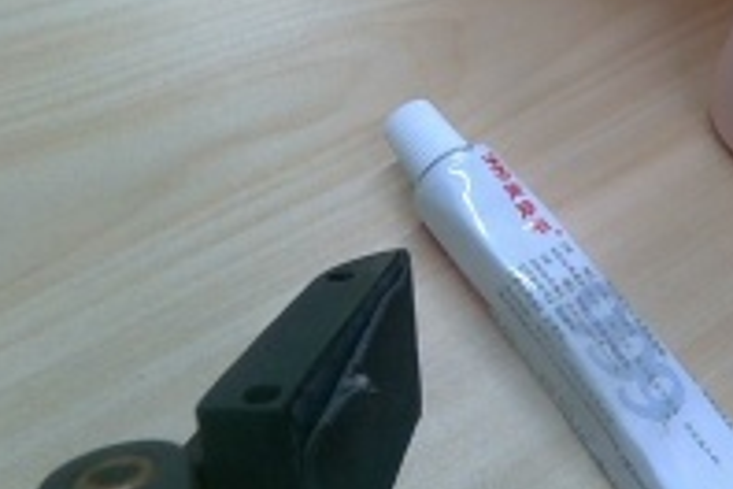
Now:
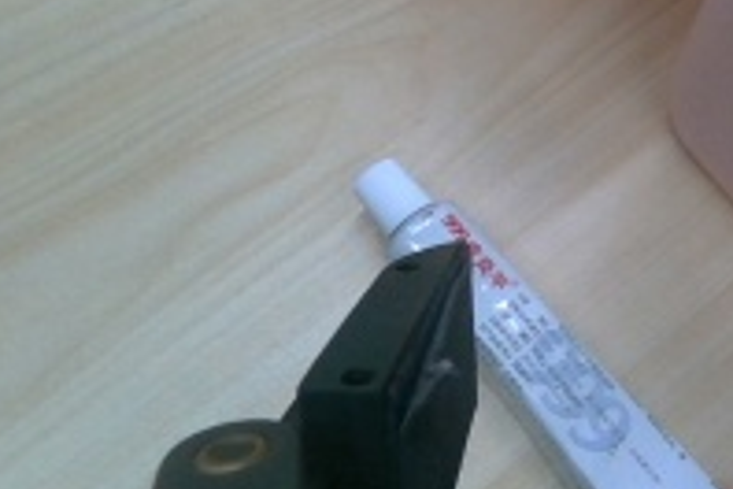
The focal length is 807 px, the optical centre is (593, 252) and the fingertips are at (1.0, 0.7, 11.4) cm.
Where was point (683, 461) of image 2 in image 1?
out of view
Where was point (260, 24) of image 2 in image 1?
out of view
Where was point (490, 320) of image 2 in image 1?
[531, 263]
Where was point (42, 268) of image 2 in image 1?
[15, 183]
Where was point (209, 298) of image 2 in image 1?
[205, 232]
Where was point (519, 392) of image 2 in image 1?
[561, 342]
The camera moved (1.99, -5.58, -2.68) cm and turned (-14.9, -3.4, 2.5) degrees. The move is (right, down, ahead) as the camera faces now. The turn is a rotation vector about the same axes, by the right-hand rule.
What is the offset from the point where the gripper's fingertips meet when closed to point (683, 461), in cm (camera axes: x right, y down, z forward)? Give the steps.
Match in image 1: out of view, so can't triangulate
Depth ≈ 19.3 cm
Right of the camera = (x - centre x) × depth / focal length = (683 - 593) × 19.3 / 807 = 2.2 cm
Down from the camera = (y - centre y) × depth / focal length = (461 - 252) × 19.3 / 807 = 5.0 cm
Offset = (right, down, depth) - fingertips = (2.2, 5.0, 19.3) - (1.0, 0.7, 11.4) = (1.2, 4.3, 7.9) cm
Between the fingers? no
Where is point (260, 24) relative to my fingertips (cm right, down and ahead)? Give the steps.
Match in image 1: out of view, so can't triangulate
Depth ≈ 21.8 cm
Right of the camera = (x - centre x) × depth / focal length = (260 - 593) × 21.8 / 807 = -9.0 cm
Down from the camera = (y - centre y) × depth / focal length = (24 - 252) × 21.8 / 807 = -6.2 cm
Offset = (right, down, depth) - fingertips = (-9.0, -6.2, 21.8) - (1.0, 0.7, 11.4) = (-10.0, -6.9, 10.4) cm
Between the fingers? no
